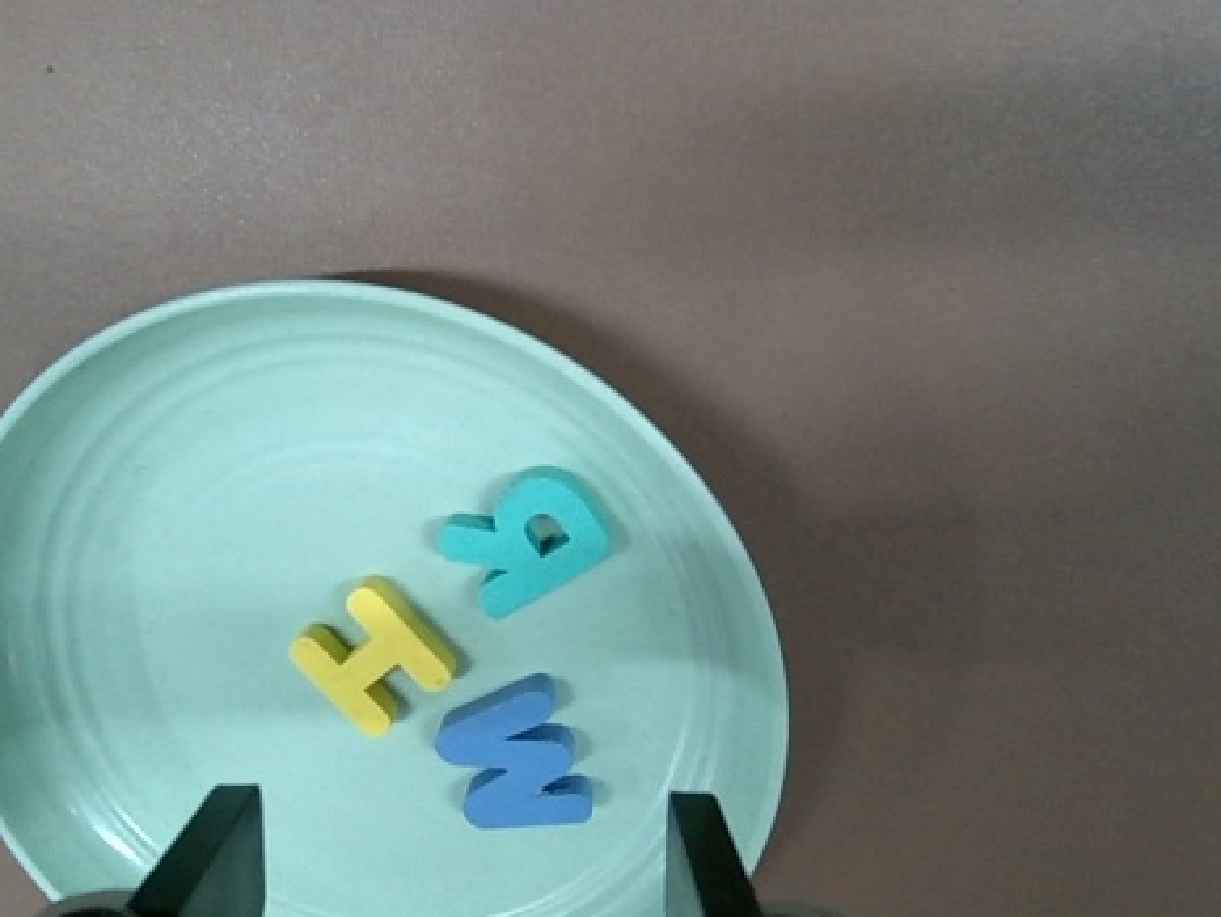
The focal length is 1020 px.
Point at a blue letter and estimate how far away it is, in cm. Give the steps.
Location: (525, 758)
Endpoints: (487, 694), (536, 827)
Span in the image = sqrt((536 - 487)**2 + (827 - 694)**2) = 142 px
True span ~ 3.6 cm
Depth = focal length * true span / span in the image = 1020 * 3.6 / 142 = 25.9 cm
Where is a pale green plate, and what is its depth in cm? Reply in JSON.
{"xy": [100, 630], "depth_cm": 25.8}
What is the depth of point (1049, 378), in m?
0.215
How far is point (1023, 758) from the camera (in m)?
0.243
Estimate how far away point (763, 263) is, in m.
0.215
